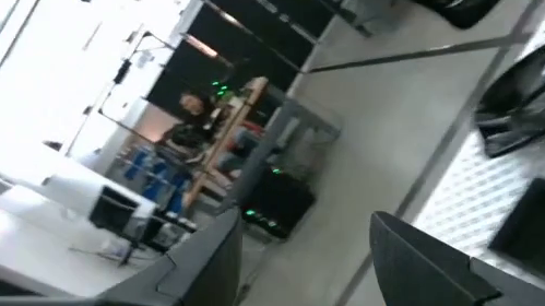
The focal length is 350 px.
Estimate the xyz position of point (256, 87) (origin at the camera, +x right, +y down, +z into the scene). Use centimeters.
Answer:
(-13.2, -52.8, 291.8)

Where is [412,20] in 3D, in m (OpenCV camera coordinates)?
(1.235, -1.169, 3.129)

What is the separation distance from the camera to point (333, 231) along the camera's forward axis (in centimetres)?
239.3

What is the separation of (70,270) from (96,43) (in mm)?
2927

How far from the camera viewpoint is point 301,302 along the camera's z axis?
2.257 meters

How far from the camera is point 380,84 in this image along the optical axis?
298.4 cm

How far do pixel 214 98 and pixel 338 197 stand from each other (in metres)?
1.519

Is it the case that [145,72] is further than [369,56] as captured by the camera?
Yes

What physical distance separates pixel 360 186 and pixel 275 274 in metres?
1.005

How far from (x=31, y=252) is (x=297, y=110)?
12.778 feet

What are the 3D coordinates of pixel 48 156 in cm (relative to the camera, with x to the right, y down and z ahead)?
(-293.0, 5.3, 465.3)

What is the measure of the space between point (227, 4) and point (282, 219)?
10.656ft

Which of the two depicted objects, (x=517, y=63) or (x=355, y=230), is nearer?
(x=517, y=63)

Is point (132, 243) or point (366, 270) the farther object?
point (132, 243)

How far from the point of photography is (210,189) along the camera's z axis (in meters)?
3.536

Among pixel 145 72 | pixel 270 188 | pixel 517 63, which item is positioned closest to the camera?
pixel 517 63

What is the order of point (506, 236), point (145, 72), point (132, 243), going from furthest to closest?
point (145, 72)
point (132, 243)
point (506, 236)

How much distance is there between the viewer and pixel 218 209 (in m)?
3.098

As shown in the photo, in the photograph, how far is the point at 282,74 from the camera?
514.3cm

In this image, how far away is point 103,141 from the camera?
4.718 metres

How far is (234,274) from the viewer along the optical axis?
9.2cm

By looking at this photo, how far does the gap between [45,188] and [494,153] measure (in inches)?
217.43

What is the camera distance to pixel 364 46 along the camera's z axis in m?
3.828
